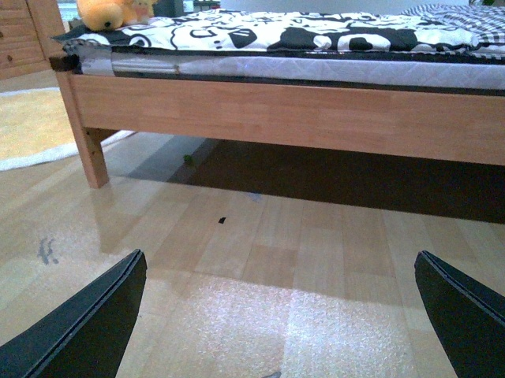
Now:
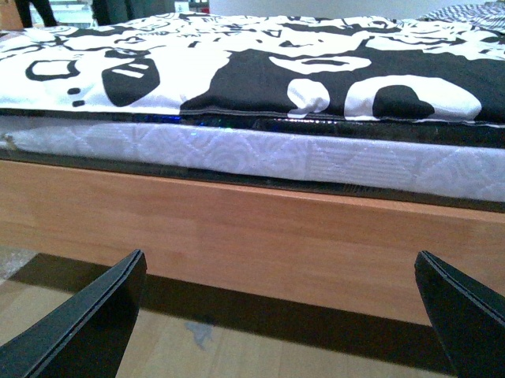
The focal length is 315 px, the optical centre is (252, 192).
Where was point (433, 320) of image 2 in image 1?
on the gripper
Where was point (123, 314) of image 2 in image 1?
on the gripper
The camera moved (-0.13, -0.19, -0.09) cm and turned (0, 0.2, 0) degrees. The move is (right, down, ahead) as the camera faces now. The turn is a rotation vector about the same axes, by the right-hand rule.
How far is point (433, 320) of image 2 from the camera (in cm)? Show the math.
Match in image 1: it moves with the camera, so can't triangulate
Depth ≈ 9.1 cm
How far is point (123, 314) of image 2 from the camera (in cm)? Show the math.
Match in image 1: it moves with the camera, so can't triangulate
Depth ≈ 8.2 cm
